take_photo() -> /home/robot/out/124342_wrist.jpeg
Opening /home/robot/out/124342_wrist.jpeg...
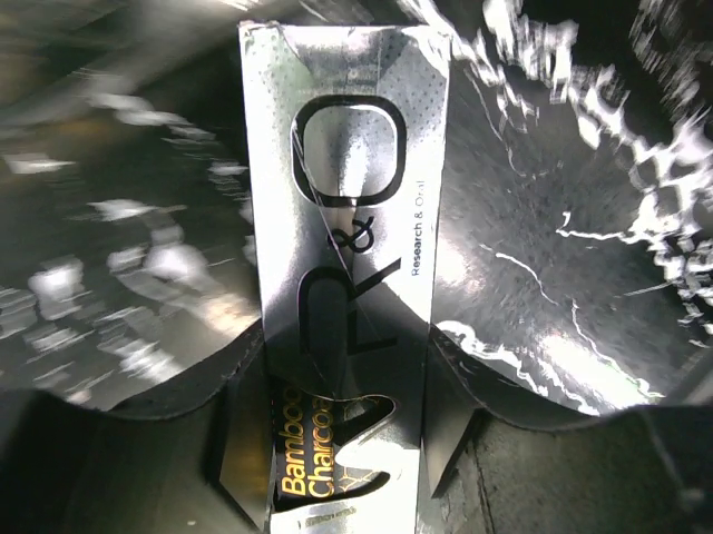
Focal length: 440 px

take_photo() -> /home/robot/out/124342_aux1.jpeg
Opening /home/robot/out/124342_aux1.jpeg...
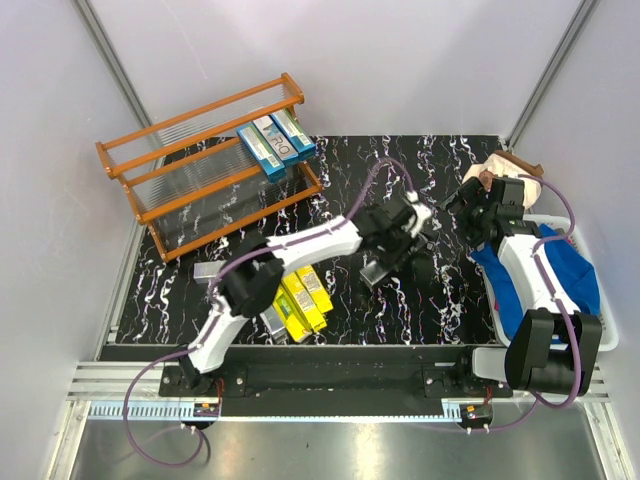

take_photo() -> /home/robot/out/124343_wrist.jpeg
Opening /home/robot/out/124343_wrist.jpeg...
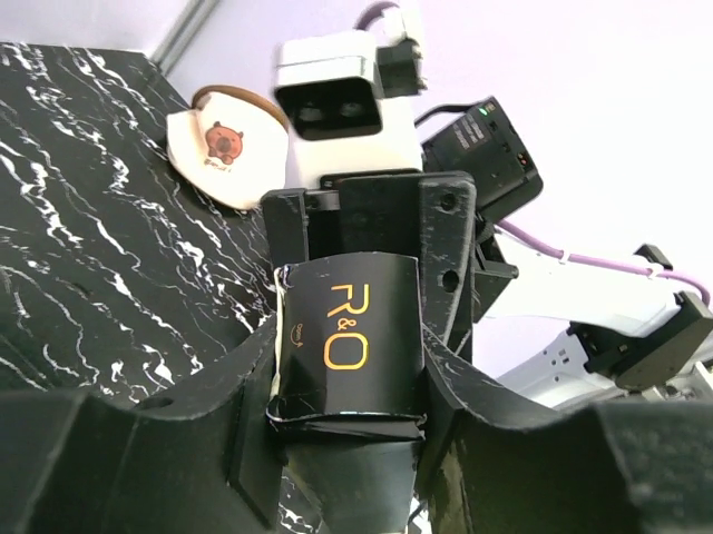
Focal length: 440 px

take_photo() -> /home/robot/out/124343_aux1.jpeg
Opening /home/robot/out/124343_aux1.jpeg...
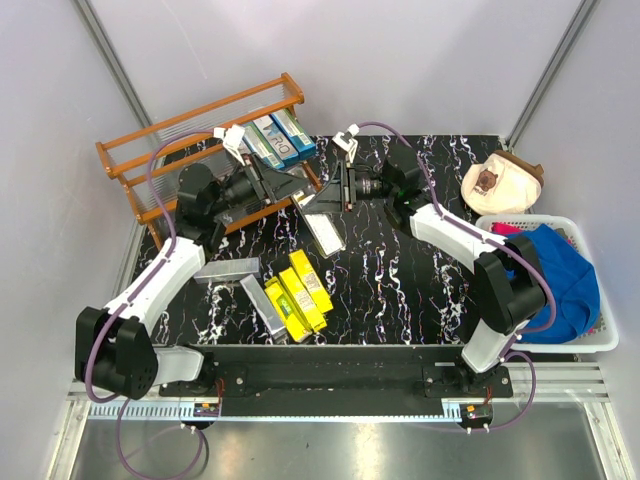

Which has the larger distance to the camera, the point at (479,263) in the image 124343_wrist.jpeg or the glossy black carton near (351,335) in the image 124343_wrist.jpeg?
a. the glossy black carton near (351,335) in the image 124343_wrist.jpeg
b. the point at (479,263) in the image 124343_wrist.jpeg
b. the point at (479,263) in the image 124343_wrist.jpeg
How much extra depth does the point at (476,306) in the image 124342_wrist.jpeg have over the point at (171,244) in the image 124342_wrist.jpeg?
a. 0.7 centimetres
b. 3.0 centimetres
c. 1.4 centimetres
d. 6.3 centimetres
b. 3.0 centimetres
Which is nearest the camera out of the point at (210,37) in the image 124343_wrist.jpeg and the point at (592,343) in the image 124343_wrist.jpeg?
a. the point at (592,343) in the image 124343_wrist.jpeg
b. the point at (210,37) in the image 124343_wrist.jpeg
a. the point at (592,343) in the image 124343_wrist.jpeg
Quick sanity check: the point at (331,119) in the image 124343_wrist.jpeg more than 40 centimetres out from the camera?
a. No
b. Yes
a. No
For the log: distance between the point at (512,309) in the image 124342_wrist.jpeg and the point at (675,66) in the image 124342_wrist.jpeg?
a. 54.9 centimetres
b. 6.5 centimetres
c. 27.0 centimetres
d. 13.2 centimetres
d. 13.2 centimetres
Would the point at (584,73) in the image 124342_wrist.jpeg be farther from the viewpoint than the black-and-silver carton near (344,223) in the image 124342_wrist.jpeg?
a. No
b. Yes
b. Yes
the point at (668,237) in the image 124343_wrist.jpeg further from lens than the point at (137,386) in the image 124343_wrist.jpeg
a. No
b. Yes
b. Yes
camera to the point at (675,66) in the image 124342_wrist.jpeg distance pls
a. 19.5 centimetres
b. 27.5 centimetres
a. 19.5 centimetres
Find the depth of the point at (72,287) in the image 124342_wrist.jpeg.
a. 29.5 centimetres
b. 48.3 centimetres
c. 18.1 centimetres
c. 18.1 centimetres
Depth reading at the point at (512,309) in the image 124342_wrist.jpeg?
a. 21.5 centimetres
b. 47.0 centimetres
a. 21.5 centimetres
